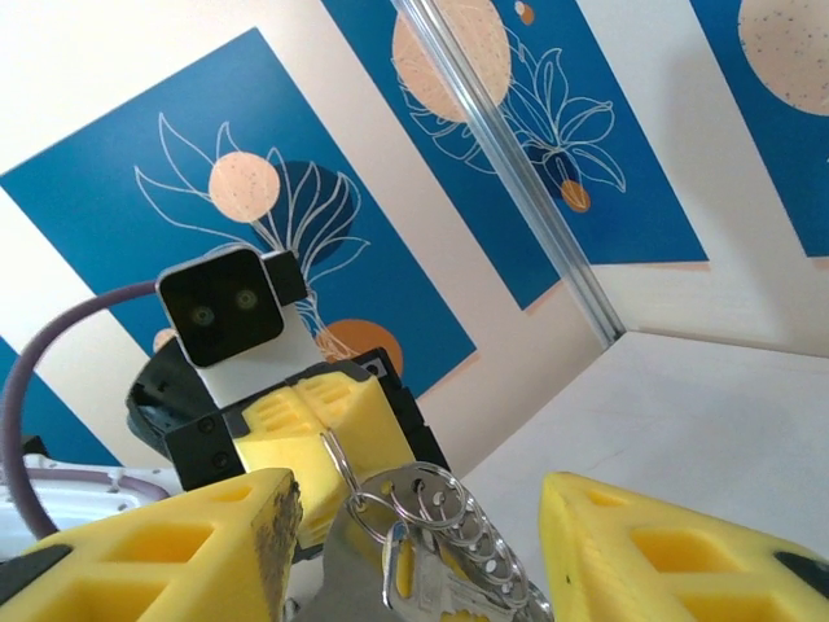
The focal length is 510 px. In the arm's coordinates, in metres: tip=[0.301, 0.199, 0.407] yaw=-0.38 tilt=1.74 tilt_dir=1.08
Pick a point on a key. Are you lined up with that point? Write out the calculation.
Key: pixel (412, 581)
Spot straight below the gripper: below the image
Error right in the image ≈ -0.024 m
Error up in the image ≈ 0.023 m
Image right, in the arm's axes = (cos(yaw), sin(yaw)) = (cos(-0.38), sin(-0.38)) = (0.929, -0.371)
Image up, in the arm's axes = (-sin(yaw), cos(yaw)) = (0.371, 0.929)
Move = error right × image right + error up × image up = -0.024 × (0.929, -0.371) + 0.023 × (0.371, 0.929) = (-0.014, 0.030) m
Target = tip + move = (0.301, 0.199) + (-0.014, 0.030) = (0.287, 0.229) m
Distance to move = √((-0.014)² + 0.030²) = 0.033 m
Lined up (within 0.02 m)? 0.033 ≥ 0.02, so no
